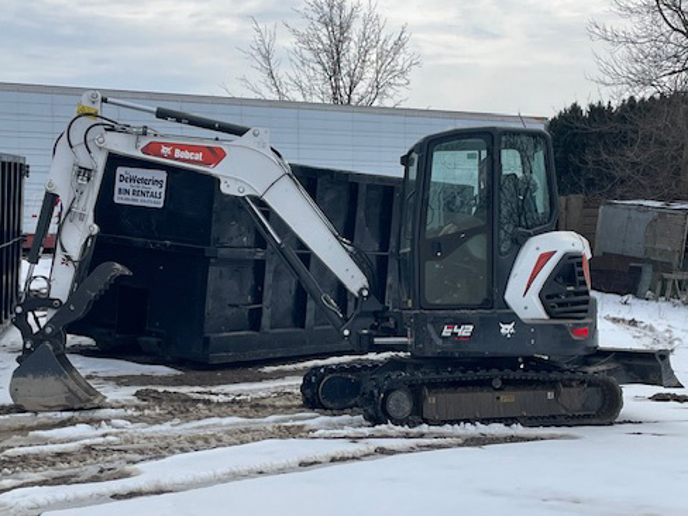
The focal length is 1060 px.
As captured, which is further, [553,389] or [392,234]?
[392,234]

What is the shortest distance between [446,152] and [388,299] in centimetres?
207

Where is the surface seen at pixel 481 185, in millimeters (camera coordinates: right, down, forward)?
(1041, -550, 8036)

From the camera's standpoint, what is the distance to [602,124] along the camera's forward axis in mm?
28697

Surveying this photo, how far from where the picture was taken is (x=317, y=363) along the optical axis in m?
12.2

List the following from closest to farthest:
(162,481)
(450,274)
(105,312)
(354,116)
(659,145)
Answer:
(162,481)
(450,274)
(105,312)
(659,145)
(354,116)

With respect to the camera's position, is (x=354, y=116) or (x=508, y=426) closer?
(x=508, y=426)

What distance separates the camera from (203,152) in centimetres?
876

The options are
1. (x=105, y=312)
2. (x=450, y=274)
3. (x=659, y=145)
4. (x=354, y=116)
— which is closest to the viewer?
(x=450, y=274)

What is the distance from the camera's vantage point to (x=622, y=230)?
2139 centimetres

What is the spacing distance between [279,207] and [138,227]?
289cm

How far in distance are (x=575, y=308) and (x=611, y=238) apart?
14026 millimetres

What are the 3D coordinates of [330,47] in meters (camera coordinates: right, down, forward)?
(-0.54, -8.44, 42.25)

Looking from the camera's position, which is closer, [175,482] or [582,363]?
[175,482]

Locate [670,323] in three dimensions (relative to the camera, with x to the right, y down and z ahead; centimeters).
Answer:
(524, 105, 1712)

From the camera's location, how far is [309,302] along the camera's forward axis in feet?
39.1

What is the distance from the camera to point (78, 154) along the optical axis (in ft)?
29.1

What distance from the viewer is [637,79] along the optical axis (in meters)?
27.1

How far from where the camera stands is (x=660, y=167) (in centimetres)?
2619

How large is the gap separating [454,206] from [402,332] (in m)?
1.33

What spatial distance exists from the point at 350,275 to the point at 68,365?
2.48m

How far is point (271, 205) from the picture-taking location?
8.84 meters

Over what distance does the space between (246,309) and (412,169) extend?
347cm
